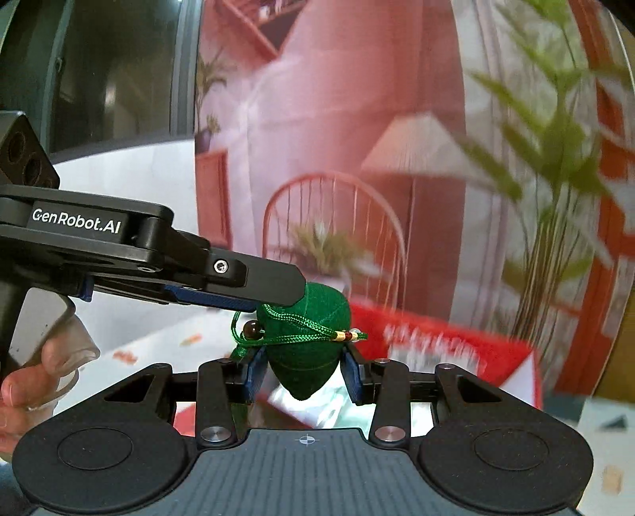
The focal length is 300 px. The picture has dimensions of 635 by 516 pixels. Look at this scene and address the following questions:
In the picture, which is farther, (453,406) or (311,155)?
(311,155)

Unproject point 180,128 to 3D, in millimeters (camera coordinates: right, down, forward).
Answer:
(-615, -729, 1233)

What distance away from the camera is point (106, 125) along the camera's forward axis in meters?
1.08

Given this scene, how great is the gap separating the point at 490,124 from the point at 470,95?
0.07 m

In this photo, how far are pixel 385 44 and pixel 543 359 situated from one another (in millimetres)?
765

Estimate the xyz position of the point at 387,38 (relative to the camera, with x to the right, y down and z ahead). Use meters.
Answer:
(0.181, -0.533, 0.487)

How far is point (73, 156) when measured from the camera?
944 millimetres

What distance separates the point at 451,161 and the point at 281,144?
446mm

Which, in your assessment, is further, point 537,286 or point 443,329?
point 537,286

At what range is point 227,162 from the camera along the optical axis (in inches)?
35.06

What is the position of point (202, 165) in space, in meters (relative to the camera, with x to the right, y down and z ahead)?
(-0.375, -0.405, 0.976)

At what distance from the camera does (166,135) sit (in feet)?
3.90

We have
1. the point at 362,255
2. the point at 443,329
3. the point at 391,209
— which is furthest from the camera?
the point at 362,255

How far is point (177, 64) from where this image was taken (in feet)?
3.69

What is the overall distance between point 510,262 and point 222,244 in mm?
869

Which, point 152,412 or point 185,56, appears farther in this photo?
point 185,56

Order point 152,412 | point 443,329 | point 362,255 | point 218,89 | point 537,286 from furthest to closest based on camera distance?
point 218,89 → point 362,255 → point 537,286 → point 443,329 → point 152,412

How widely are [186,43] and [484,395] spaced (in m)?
1.76

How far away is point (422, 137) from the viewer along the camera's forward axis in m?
0.53

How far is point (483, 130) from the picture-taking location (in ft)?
1.46

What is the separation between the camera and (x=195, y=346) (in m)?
0.56

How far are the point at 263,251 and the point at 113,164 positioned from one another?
0.80 m

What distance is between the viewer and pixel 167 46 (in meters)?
1.08
